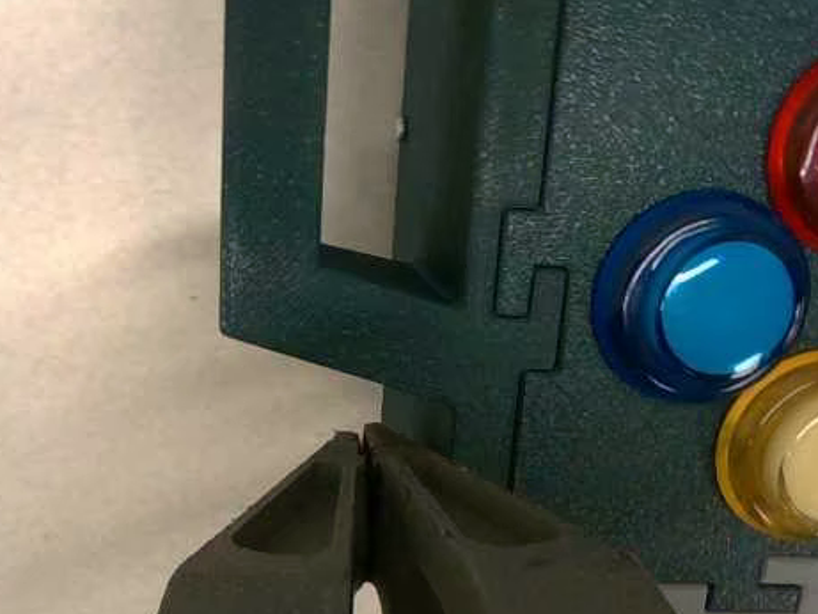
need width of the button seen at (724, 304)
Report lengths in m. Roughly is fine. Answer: 0.03 meters.
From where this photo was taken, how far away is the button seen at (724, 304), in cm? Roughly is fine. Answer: 11 centimeters.
